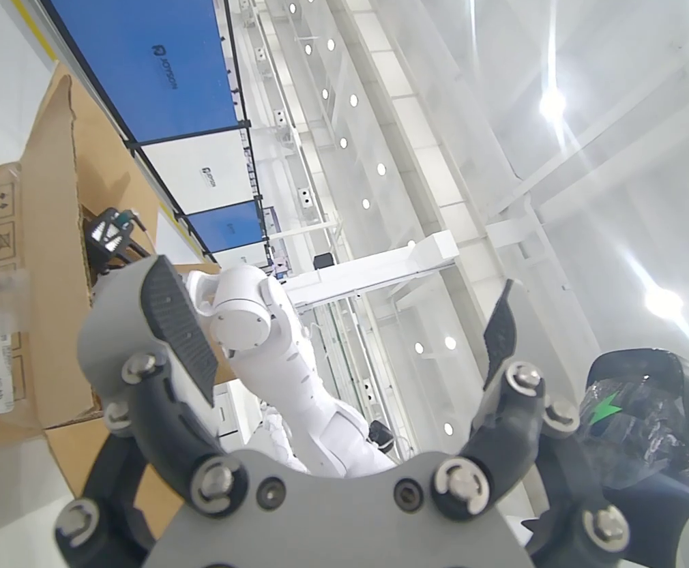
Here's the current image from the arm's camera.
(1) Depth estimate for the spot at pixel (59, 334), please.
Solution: 0.21 m
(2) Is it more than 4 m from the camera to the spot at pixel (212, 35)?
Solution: no
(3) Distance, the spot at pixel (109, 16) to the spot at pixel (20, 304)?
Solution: 2.54 m
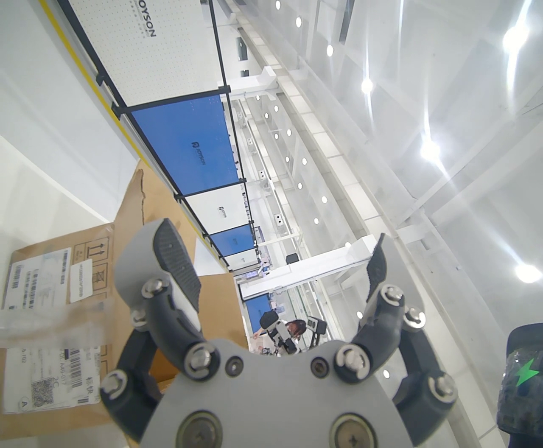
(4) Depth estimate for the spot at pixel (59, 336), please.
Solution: 0.21 m
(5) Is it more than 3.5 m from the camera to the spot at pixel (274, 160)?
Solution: yes
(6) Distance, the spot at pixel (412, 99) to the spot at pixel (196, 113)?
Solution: 4.46 m
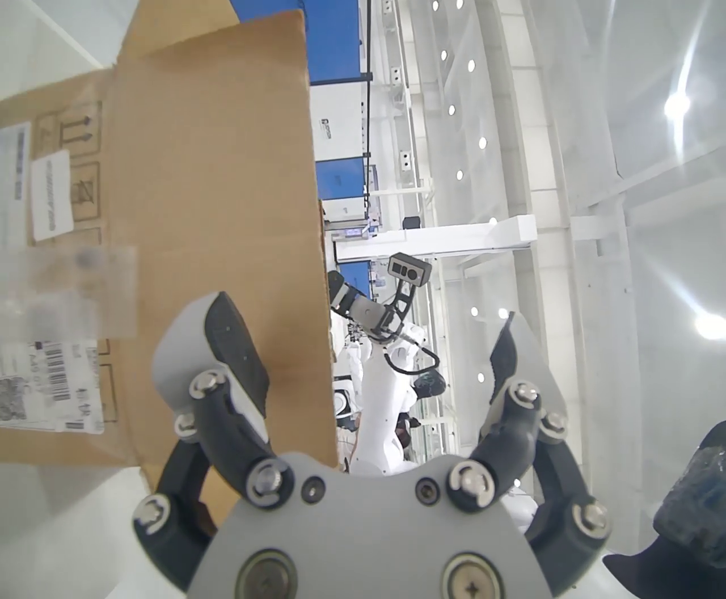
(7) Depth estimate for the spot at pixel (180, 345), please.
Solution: 0.08 m
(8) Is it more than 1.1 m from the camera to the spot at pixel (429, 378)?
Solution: yes
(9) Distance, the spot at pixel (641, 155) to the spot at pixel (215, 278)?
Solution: 5.19 m
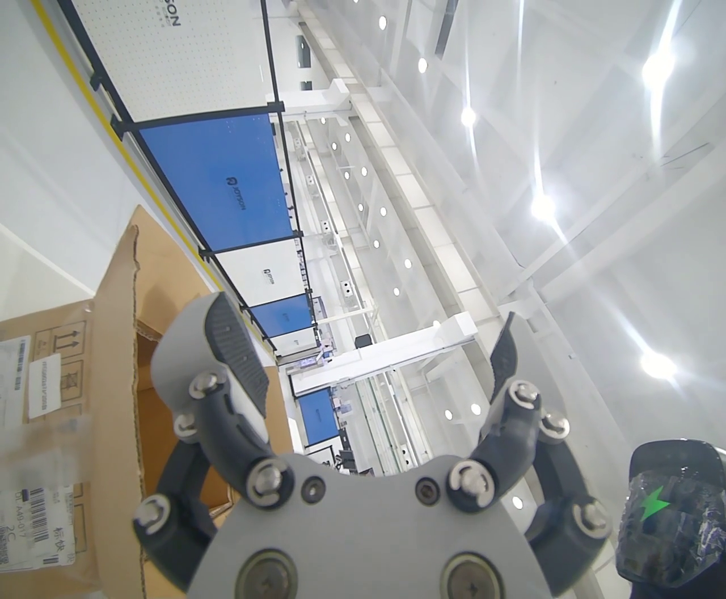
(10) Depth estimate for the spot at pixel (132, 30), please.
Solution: 1.36 m
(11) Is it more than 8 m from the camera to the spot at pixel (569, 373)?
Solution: no
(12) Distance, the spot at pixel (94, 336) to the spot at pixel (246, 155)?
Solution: 2.44 m
